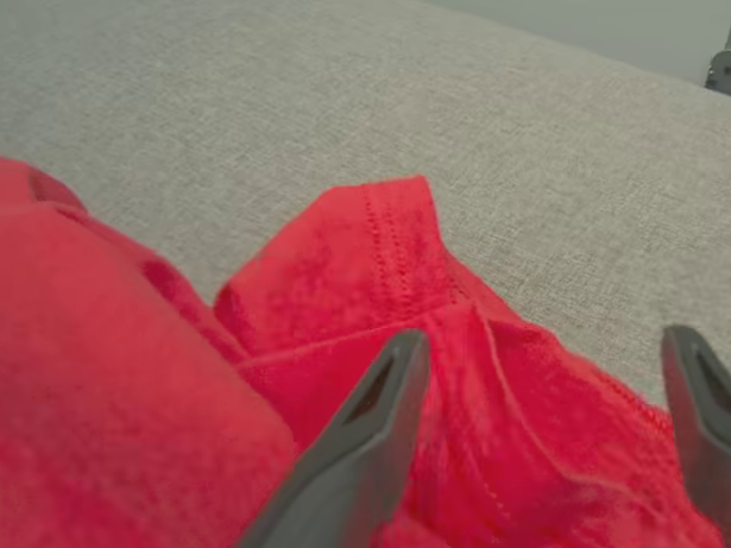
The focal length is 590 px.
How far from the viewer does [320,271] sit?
0.533 ft

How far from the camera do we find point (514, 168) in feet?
0.747

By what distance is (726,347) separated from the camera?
0.523 ft

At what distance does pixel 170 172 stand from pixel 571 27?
473 millimetres

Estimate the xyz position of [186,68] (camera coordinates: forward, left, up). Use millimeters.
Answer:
(308, 81, 96)

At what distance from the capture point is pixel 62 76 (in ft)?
1.037

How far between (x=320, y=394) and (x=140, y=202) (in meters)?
0.137

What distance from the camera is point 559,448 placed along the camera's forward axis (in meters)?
0.138

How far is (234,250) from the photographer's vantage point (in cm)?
22.1

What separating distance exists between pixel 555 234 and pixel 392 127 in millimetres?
90

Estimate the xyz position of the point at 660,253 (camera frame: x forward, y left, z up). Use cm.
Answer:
(18.8, -10.1, 0.7)

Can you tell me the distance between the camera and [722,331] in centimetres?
16.4

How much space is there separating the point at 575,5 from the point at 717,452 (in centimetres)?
58.7

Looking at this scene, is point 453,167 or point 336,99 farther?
point 336,99

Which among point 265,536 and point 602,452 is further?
point 602,452

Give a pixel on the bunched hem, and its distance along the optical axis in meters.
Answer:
[379, 252], 0.162 meters

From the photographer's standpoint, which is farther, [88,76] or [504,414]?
[88,76]

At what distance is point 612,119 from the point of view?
9.65 inches
